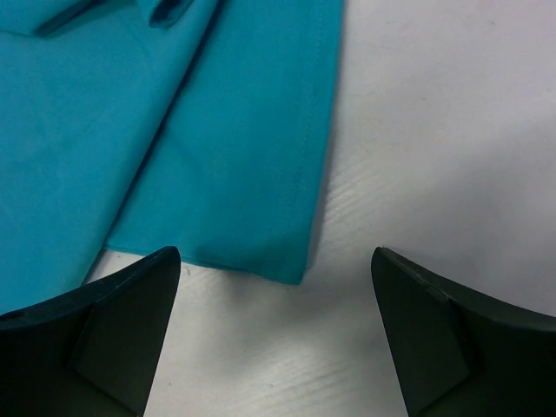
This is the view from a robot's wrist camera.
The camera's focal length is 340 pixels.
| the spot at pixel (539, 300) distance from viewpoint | 5.3 inches |
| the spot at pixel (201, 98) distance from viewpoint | 6.8 inches |
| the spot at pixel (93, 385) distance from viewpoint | 3.2 inches |
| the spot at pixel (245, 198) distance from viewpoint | 6.5 inches |
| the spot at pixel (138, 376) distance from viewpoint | 4.2 inches |
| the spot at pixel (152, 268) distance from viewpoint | 4.7 inches |
